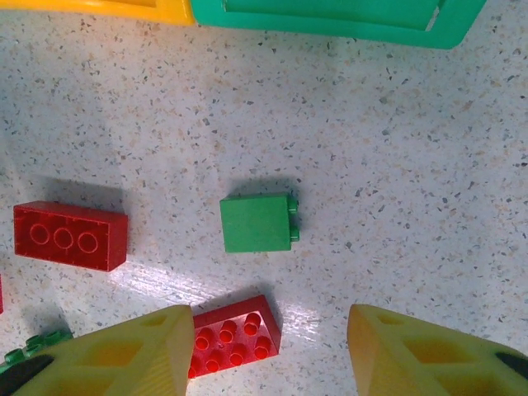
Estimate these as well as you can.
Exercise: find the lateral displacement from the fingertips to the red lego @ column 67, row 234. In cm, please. To line the gripper up with the red lego @ column 67, row 234, it needs to move 12.2 cm to the left.
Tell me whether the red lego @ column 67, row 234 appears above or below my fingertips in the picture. The red lego @ column 67, row 234 appears above the fingertips in the picture.
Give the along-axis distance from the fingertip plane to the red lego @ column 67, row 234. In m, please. Along the gripper's pointing direction, the red lego @ column 67, row 234 lies ahead of the fingertips by 0.096 m.
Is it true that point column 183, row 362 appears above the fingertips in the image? No.
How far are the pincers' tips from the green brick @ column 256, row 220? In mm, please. The distance from the fingertips to the green brick @ column 256, row 220 is 92 mm.
